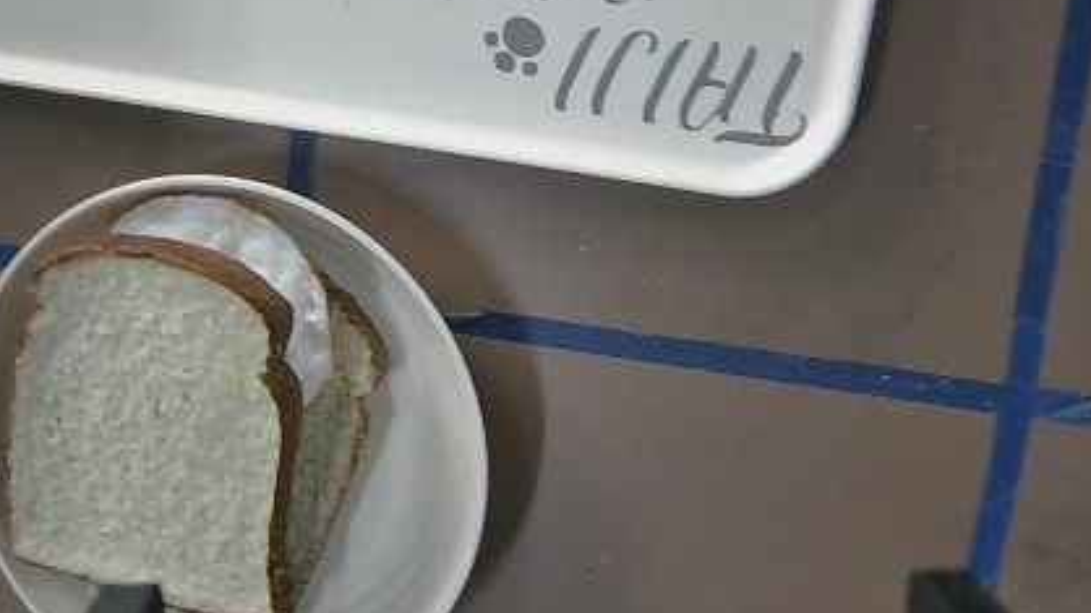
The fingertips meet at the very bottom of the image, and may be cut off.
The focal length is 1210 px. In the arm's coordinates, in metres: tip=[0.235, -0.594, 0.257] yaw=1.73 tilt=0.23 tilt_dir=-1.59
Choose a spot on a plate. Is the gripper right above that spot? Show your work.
Plate: at (395, 564)
Where the gripper would land: (646, 282)
Gap right in the picture ≈ -0.091 m
Gap up in the picture ≈ -0.105 m
Picture right, in the arm's axes = (cos(yaw), sin(yaw)) = (cos(1.73), sin(1.73)) = (-0.159, 0.987)
Picture up, in the arm's axes = (-sin(yaw), cos(yaw)) = (-0.987, -0.159)
Move = gap right × picture right + gap up × picture up = -0.091 × (-0.159, 0.987) + (-0.105) × (-0.987, -0.159) = (0.118, -0.073) m
Target = tip + move = (0.235, -0.594) + (0.118, -0.073) = (0.353, -0.667) m
Length of the move = √(0.118² + (-0.073)²) = 0.139 m
Lined up (within 0.02 m)? 0.139 ≥ 0.02, so no
